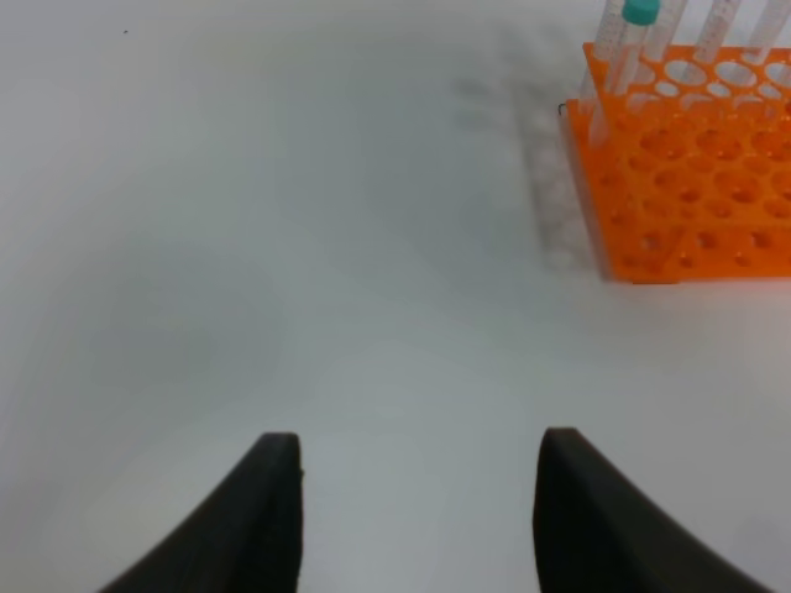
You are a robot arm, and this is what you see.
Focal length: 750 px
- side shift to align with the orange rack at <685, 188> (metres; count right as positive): 0.145
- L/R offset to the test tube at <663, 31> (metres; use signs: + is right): 0.140
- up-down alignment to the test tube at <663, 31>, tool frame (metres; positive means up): 0.049
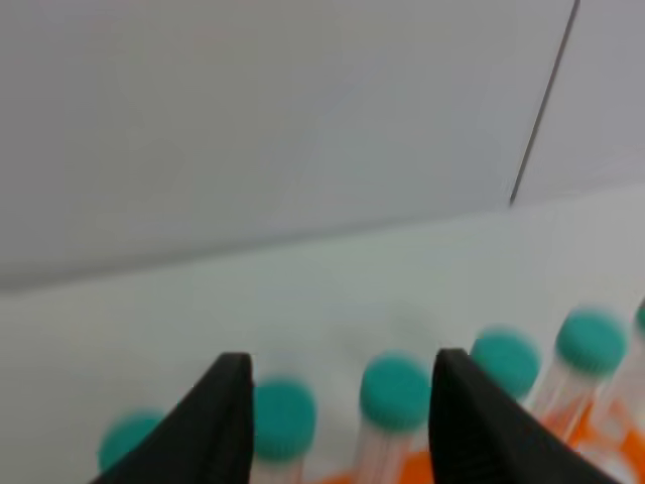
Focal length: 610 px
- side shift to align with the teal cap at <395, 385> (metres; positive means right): 0.016
